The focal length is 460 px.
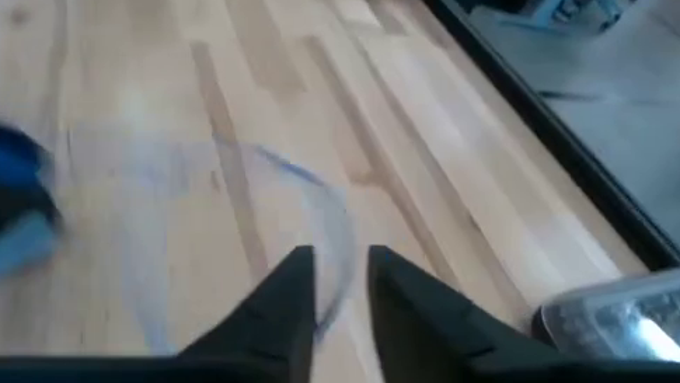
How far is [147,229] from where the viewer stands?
0.759 feet

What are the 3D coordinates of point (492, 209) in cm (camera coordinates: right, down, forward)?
(11.4, 1.4, 35.1)

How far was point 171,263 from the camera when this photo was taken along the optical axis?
0.737ft

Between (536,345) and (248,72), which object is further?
(248,72)

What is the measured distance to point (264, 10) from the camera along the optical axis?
420 millimetres

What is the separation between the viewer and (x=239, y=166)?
28.4 cm

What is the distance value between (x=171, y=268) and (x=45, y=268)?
0.188 ft

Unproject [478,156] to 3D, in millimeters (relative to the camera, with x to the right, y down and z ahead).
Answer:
(116, -30, 392)

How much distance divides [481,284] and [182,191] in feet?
0.64

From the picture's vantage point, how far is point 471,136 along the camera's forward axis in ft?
1.34

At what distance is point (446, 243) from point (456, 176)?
7.3 cm

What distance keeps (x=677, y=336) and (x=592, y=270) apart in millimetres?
72

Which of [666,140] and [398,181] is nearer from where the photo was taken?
[398,181]

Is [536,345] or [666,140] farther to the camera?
[666,140]

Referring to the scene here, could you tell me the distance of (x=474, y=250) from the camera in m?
0.32

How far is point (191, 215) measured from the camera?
24.7 cm

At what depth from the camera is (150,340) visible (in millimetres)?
197
